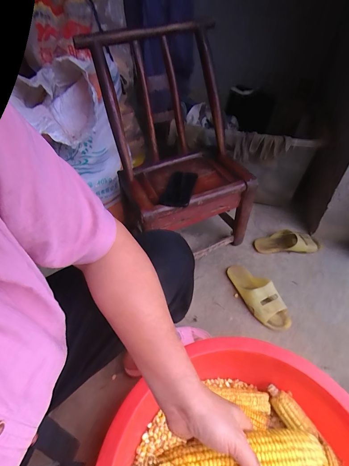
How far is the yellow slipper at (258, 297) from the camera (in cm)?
77.8
